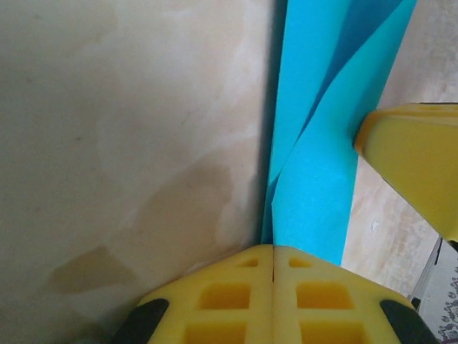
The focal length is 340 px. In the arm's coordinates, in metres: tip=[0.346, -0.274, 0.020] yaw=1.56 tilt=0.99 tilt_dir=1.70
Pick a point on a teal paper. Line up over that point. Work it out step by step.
Teal paper: pixel (348, 13)
Going straight down, the gripper lands at: (255, 254)
Error right in the picture ≈ 0.037 m
Error up in the picture ≈ 0.064 m
Picture right, in the arm's axes = (cos(yaw), sin(yaw)) = (cos(1.56), sin(1.56)) = (0.011, 1.000)
Picture up, in the arm's axes = (-sin(yaw), cos(yaw)) = (-1.000, 0.011)
Move = error right × picture right + error up × picture up = 0.037 × (0.011, 1.000) + 0.064 × (-1.000, 0.011) = (-0.064, 0.038) m
Target = tip + move = (0.346, -0.274) + (-0.064, 0.038) = (0.282, -0.236) m
Distance to move = √((-0.064)² + 0.038²) = 0.074 m
Lined up to begin with (within 0.02 m)? 0.074 ≥ 0.02, so no
